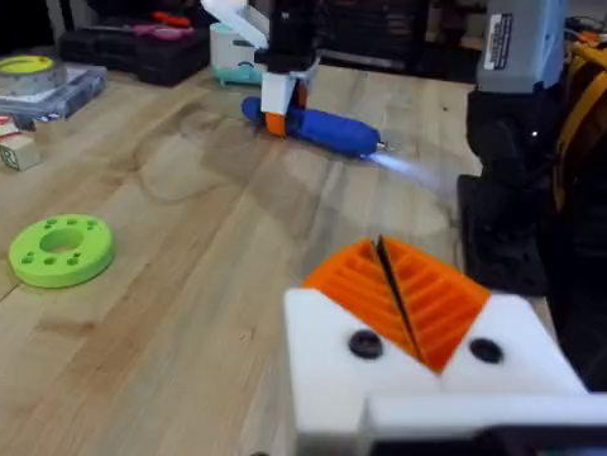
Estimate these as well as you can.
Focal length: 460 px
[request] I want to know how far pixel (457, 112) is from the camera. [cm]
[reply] about 78.5cm
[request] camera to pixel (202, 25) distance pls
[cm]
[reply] about 90.1cm
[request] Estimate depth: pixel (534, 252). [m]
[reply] about 0.462m
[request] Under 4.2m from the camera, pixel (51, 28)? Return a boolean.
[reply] true
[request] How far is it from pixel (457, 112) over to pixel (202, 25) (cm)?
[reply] about 51.0cm
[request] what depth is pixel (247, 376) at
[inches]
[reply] about 13.0in
